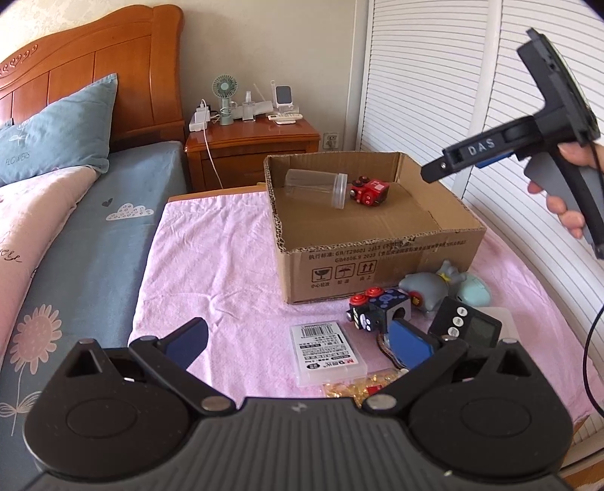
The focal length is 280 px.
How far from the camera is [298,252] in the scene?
25.4 centimetres

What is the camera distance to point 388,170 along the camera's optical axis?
1.615ft

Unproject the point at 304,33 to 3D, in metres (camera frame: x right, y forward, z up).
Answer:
(0.031, 0.996, 1.003)

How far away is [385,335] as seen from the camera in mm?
265

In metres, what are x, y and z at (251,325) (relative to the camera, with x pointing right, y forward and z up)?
(-0.048, 0.282, -0.074)

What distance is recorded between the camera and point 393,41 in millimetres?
853

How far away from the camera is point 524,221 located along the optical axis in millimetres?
499

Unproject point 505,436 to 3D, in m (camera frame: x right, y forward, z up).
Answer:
(0.045, 0.038, -0.039)

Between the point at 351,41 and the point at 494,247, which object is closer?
the point at 494,247

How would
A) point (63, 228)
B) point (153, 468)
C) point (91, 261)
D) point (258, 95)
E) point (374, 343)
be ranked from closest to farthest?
point (153, 468) → point (374, 343) → point (91, 261) → point (63, 228) → point (258, 95)

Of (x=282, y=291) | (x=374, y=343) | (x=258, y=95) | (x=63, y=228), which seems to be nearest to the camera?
(x=374, y=343)

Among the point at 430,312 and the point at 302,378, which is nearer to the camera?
the point at 302,378

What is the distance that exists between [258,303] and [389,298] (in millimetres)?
140

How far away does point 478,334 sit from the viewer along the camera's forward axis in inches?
8.34

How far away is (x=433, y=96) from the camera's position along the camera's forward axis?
74.9 cm

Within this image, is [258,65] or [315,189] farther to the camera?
[258,65]

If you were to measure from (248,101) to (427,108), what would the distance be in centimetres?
68.3

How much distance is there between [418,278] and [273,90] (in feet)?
3.52

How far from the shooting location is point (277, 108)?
109.2cm

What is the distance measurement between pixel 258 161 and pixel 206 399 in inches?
38.60

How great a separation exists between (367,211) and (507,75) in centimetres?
53.1

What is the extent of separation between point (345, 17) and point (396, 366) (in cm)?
142.3

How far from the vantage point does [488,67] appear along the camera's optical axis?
46.7 cm
